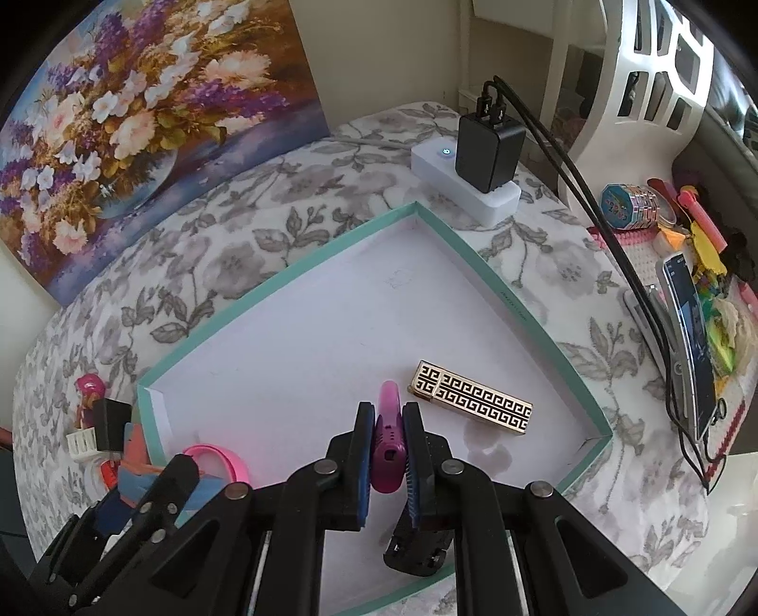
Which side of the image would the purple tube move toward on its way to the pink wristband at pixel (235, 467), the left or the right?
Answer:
left
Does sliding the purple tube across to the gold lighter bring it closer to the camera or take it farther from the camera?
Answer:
farther
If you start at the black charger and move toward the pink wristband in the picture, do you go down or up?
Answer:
down
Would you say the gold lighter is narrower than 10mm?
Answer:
no
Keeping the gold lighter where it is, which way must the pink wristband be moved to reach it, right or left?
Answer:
right
